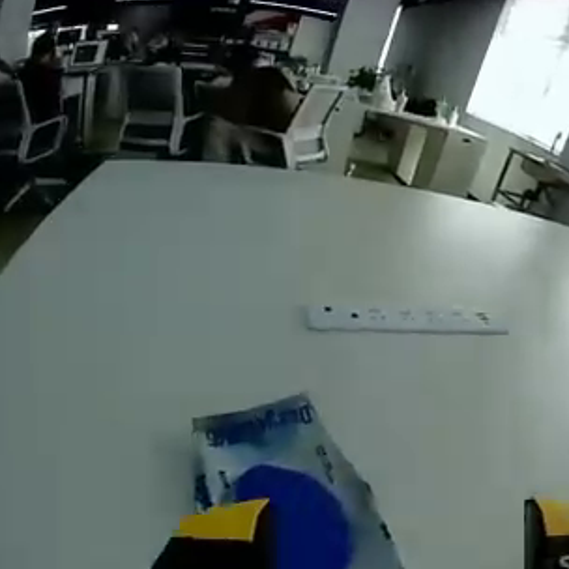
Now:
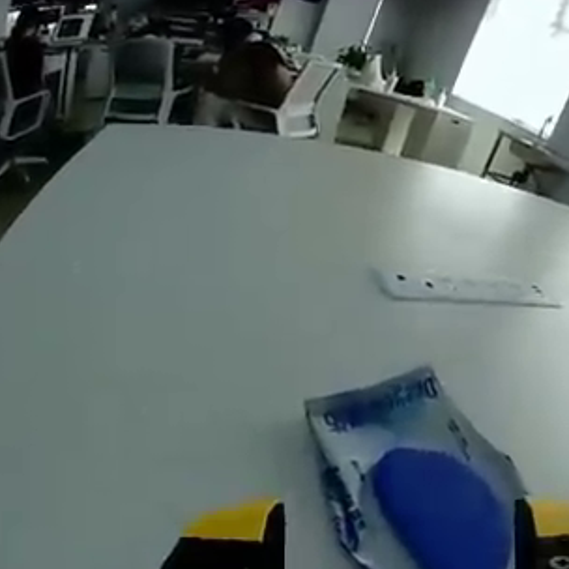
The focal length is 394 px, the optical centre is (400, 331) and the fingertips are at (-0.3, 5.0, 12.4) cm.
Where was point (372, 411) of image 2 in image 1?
[247, 431]
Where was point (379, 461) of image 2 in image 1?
[243, 474]
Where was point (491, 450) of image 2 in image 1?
[353, 475]
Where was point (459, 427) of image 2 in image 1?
[326, 452]
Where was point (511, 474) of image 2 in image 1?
[366, 498]
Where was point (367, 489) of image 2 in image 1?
[228, 496]
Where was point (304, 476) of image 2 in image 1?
[188, 483]
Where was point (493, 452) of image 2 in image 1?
[354, 476]
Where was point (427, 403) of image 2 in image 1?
[301, 428]
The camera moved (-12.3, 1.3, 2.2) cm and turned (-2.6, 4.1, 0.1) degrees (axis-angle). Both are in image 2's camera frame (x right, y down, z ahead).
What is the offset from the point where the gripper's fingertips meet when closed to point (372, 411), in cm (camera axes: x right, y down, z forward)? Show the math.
Match in image 1: (247, 431)
Lens distortion: too large to triangulate
Depth by eye ≈ 26.1 cm
Right of the camera = (x - centre x) × depth / focal length = (372 - 400) × 26.1 / 394 = -1.9 cm
Down from the camera = (y - centre y) × depth / focal length = (411 - 331) × 26.1 / 394 = 5.3 cm
Offset = (right, down, depth) - fingertips = (-1.9, 5.3, 26.1) - (-0.3, 5.0, 12.4) = (-1.6, 0.3, 13.7) cm
Between the fingers? no
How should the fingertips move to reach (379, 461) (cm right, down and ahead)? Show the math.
Match in image 1: (243, 474)
Lens distortion: too large to triangulate
Depth by eye ≈ 24.0 cm
Right of the camera ≈ -1.4 cm
Down from the camera ≈ 8.2 cm
Offset = (right, down, depth) - fingertips = (-1.4, 8.2, 24.0) - (-0.3, 5.0, 12.4) = (-1.1, 3.2, 11.6) cm
Between the fingers? no
